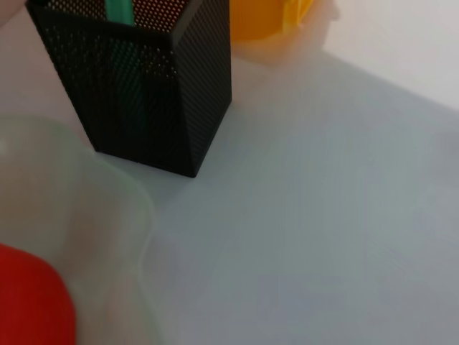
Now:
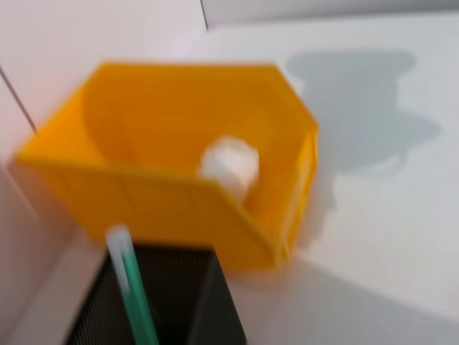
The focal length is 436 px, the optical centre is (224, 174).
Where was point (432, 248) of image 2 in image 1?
[449, 76]
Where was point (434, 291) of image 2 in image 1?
[443, 114]
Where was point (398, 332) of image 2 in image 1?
[398, 145]
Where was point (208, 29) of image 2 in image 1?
out of view
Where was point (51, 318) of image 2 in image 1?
[22, 88]
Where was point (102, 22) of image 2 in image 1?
out of view
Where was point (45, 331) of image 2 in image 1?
[14, 99]
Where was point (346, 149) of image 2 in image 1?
out of view
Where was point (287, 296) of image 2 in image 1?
[286, 101]
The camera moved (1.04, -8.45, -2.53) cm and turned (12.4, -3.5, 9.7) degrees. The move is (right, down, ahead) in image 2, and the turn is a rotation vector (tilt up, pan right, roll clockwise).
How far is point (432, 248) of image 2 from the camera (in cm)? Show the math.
Match in image 1: (449, 76)
Lens distortion: small
Without the rotation = (449, 76) rotated by (-12.4, 3.5, -9.7) degrees = (463, 132)
Disparity in y = 132 − 248 = -116 px
Pixels from centre = 132 − 174 = -42 px
Depth = (focal length × move down − pixels from centre × move ahead) ÷ disparity = (436 × (-8.45) − (-42) × (-2.53)) ÷ (-116) = (-3684.2 − 106.26) ÷ (-116) = -3790.46 ÷ (-116) = 32.7 cm
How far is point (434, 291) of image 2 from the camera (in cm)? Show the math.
Match in image 1: (443, 114)
Lens distortion: small
Without the rotation = (443, 114) rotated by (-12.4, 3.5, -9.7) degrees = (468, 169)
Disparity in y = 169 − 291 = -122 px
Pixels from centre = 169 − 174 = -5 px
Depth = (focal length × move down − pixels from centre × move ahead) ÷ disparity = (436 × (-8.45) − (-5) × (-2.53)) ÷ (-122) = (-3684.2 − 12.65) ÷ (-122) = -3696.85 ÷ (-122) = 30.3 cm
